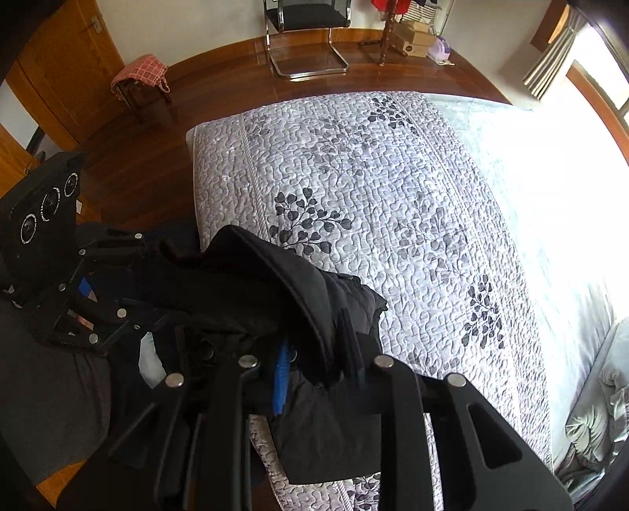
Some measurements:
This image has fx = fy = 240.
Roughly how far is the point at 453,160 from the point at 446,91 in the actual scene? Measure in cm. 148.7
Let me know the depth of the point at 435,329. Measure in cm. 44.4
What distance separates the point at 453,160 from the camera? Measure in cm. 57.1
Which of these is closer to the viewer: the point at 240,170 or the point at 446,91? point at 240,170
Which is further into the scene, the point at 228,203 or the point at 316,85? point at 316,85
